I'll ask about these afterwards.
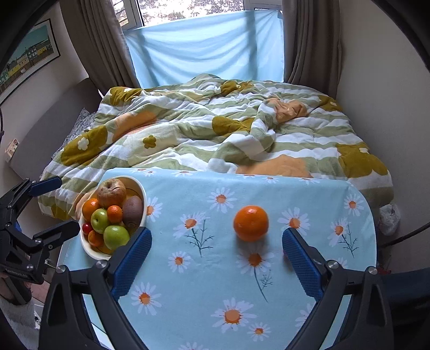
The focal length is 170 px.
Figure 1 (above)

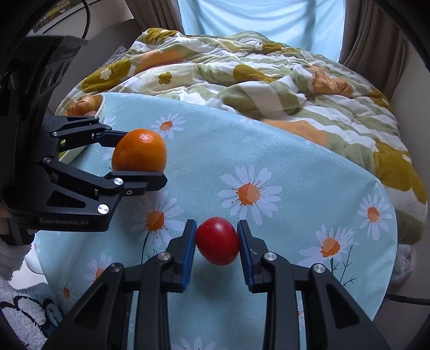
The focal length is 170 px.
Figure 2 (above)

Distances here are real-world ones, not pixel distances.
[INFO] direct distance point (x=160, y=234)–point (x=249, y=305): 10.7cm
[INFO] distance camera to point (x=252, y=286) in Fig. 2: 6.6cm
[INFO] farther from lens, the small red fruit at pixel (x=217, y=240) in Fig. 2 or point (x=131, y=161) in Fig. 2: point (x=131, y=161) in Fig. 2
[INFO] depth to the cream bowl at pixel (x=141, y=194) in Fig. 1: 30.8cm
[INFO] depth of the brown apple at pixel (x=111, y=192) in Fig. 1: 28.3cm
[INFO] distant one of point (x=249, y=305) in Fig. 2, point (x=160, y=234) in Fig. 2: point (x=160, y=234) in Fig. 2
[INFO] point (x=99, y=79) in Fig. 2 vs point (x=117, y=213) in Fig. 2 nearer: point (x=117, y=213) in Fig. 2
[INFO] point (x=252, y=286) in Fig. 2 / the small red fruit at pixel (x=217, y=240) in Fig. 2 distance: 4.3cm
